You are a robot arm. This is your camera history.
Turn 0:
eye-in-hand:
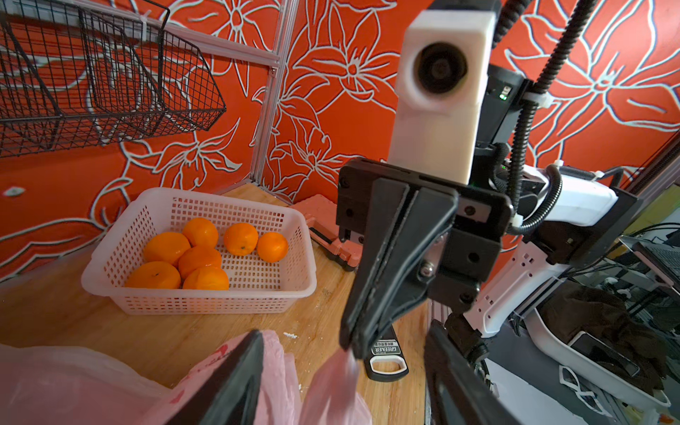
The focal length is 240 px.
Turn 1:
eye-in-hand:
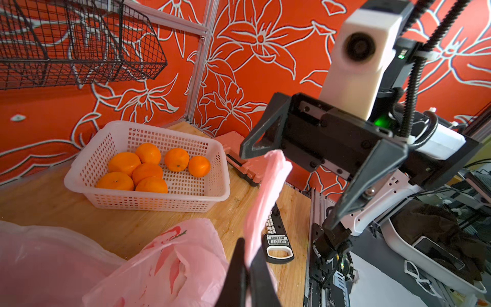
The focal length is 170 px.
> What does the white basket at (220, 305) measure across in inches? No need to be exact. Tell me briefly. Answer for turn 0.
10 in or so.
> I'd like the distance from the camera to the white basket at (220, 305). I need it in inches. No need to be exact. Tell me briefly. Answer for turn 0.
17 in or so.
